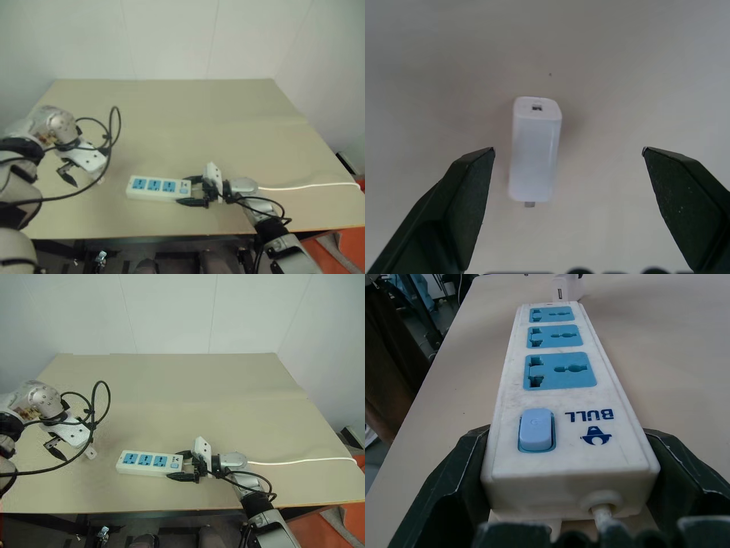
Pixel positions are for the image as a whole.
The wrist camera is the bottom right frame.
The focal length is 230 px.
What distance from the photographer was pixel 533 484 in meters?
0.068

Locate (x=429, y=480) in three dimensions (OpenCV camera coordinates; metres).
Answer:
(-0.032, 0.019, 0.062)

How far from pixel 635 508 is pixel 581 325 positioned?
12.0 centimetres

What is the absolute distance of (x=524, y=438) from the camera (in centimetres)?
7.2

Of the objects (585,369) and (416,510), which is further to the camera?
(585,369)

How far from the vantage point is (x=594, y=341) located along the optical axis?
0.135 meters

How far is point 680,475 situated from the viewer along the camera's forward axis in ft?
0.202

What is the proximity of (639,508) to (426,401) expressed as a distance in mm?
173

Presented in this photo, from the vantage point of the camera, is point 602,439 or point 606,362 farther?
point 606,362

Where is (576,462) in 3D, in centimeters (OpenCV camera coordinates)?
(1.0, 1.6, 6.8)

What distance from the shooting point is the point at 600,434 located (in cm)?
7.6

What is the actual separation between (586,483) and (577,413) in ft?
0.086

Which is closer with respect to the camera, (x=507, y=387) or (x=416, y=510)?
(x=416, y=510)

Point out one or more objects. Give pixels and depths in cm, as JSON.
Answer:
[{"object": "blue switch", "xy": [536, 429], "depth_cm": 7.5}, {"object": "power strip", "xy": [559, 388], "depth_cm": 9.8}]

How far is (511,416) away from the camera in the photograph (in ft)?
0.281

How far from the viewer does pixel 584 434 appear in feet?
0.250

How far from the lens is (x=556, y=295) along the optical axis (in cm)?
27.9

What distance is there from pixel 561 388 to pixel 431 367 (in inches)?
7.31
